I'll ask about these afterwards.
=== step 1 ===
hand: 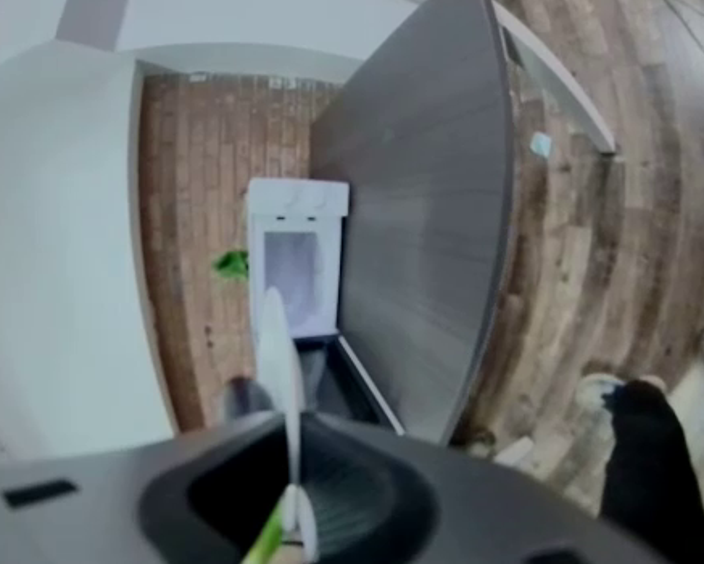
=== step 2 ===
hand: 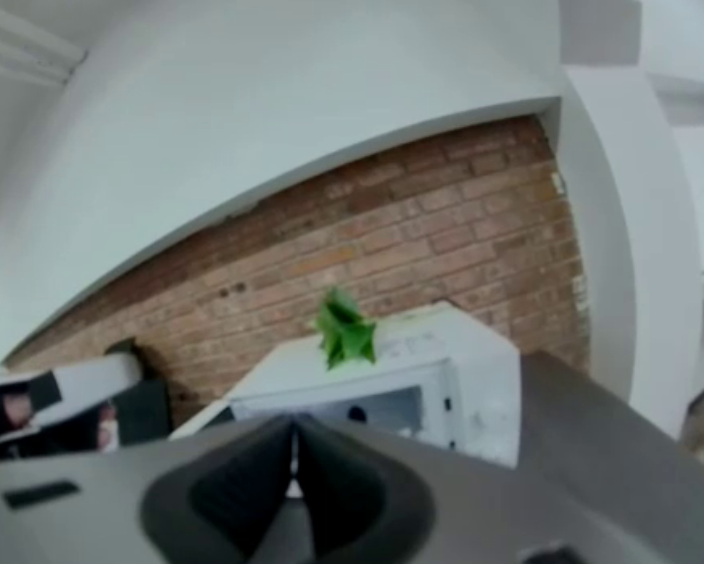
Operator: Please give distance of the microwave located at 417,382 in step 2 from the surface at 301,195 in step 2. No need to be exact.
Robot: ~0.58 metres
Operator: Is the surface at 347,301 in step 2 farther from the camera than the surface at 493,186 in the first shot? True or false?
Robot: True
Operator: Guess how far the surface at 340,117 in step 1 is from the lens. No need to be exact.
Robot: ~0.62 metres
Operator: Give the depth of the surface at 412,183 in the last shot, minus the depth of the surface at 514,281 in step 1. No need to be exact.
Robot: -0.29 metres
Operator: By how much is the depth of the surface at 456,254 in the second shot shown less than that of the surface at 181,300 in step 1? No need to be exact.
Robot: 0.14 metres
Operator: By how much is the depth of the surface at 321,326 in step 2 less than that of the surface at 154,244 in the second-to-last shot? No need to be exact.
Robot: 0.33 metres
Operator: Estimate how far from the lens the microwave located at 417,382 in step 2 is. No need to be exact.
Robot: ~0.31 metres
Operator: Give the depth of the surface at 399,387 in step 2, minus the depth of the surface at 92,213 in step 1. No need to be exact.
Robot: -0.19 metres
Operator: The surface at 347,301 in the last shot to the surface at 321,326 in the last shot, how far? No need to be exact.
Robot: ~0.06 metres
